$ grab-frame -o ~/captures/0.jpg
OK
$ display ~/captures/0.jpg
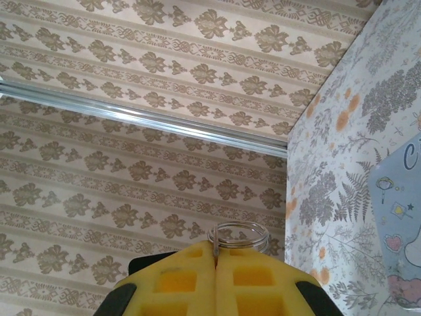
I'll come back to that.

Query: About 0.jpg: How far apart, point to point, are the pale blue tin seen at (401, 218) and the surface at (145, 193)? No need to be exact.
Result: approximately 0.64 m
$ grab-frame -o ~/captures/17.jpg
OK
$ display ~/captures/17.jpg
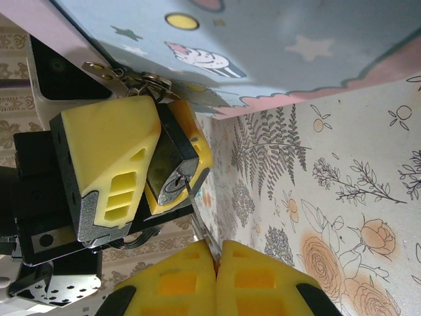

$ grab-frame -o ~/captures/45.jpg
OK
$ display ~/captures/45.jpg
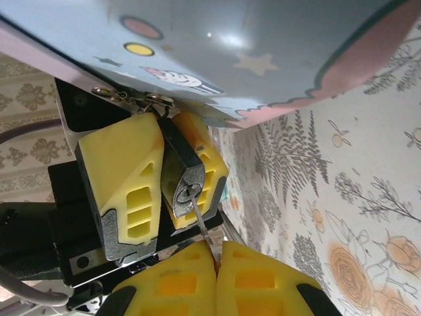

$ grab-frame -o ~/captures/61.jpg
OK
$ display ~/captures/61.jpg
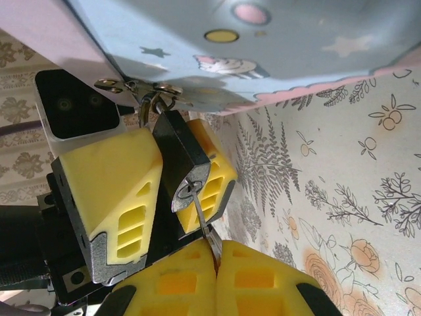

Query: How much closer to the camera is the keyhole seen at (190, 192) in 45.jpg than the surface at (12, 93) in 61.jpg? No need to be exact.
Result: 0.53 m
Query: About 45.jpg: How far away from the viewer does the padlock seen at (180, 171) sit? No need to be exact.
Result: approximately 0.09 m
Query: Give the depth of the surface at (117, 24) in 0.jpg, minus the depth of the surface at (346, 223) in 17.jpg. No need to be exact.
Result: 0.46 m
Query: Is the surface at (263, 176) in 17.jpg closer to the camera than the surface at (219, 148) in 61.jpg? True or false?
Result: false
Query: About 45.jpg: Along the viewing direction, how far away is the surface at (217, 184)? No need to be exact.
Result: approximately 0.12 m
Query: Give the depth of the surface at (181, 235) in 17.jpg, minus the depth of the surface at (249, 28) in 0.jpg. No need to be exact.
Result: 0.20 m
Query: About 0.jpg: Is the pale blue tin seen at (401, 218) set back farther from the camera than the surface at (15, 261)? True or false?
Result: false
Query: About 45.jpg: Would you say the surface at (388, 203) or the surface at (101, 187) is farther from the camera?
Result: the surface at (388, 203)
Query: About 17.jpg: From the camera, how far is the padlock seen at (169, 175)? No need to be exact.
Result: approximately 0.09 m
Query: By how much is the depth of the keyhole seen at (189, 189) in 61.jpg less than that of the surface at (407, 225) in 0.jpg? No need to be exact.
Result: 0.11 m
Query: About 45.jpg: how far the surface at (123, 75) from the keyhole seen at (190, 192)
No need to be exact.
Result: approximately 0.05 m
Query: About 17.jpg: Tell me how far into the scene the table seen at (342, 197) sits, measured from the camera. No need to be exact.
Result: approximately 0.14 m
